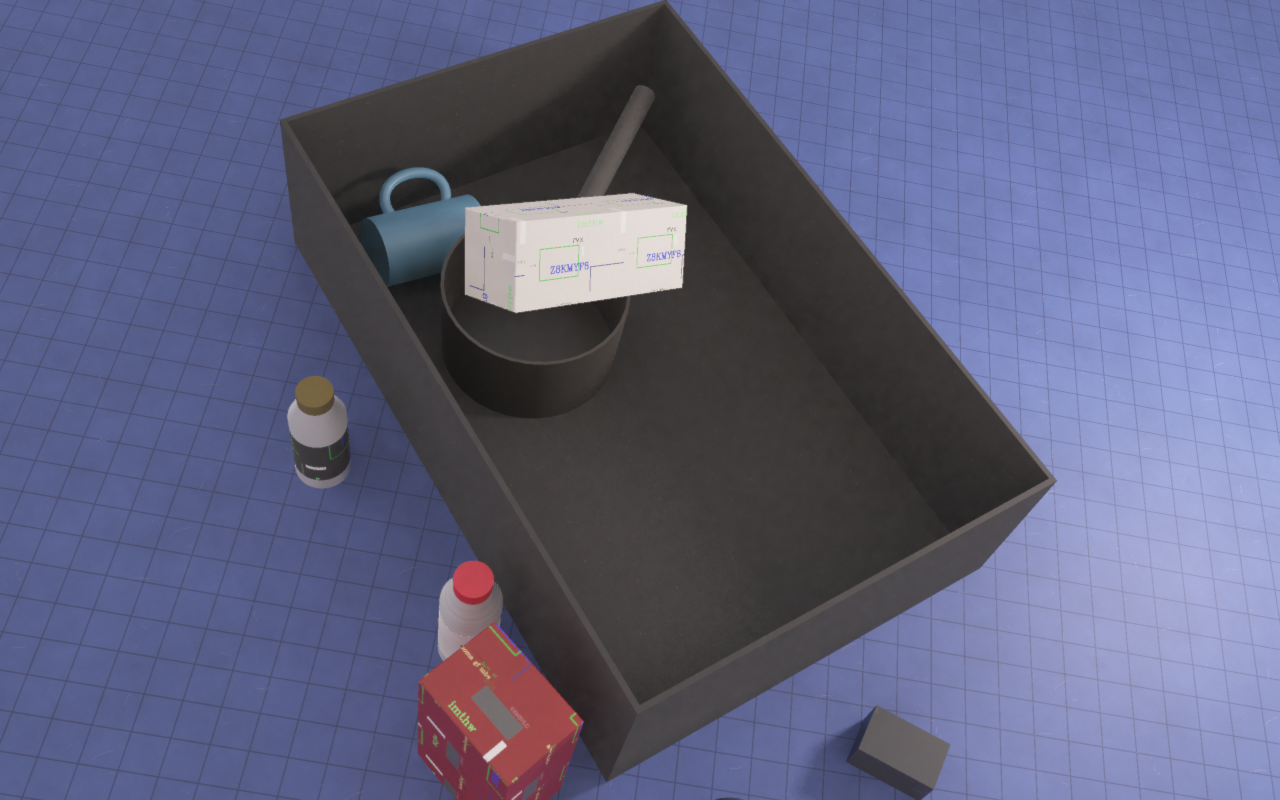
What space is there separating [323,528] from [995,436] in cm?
57.4

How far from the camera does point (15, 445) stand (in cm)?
111.5

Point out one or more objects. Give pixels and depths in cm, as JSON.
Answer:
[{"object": "block", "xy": [898, 753], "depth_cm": 104.8}]

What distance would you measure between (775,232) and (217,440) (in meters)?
0.553

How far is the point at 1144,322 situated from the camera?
137.6 cm

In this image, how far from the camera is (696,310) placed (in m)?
1.294

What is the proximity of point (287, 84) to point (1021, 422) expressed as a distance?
83.3 centimetres

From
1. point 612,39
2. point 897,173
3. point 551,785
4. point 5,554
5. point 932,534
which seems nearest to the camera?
point 551,785

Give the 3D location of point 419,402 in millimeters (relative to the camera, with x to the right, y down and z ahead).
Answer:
(-184, 2, 1086)

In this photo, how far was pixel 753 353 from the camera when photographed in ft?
4.187

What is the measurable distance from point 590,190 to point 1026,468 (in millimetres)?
469

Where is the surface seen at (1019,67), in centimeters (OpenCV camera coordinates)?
(45.4, -39.8, 155.9)

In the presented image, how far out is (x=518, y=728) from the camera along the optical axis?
0.877 meters

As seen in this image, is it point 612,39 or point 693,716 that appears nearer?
point 693,716

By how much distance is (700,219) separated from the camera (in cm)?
135.7

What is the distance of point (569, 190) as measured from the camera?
1351mm

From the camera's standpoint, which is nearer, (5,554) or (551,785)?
(551,785)

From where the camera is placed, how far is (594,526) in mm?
1152
